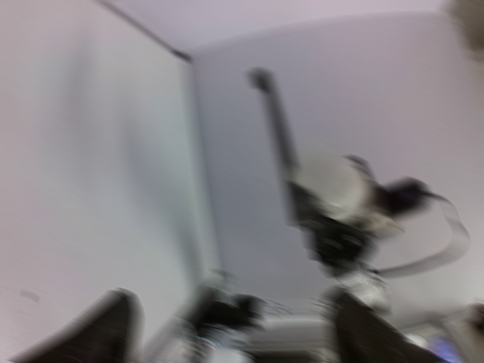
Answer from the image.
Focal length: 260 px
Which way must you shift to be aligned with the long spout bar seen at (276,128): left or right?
Right.
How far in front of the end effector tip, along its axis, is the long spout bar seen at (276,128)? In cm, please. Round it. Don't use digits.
Nineteen centimetres.
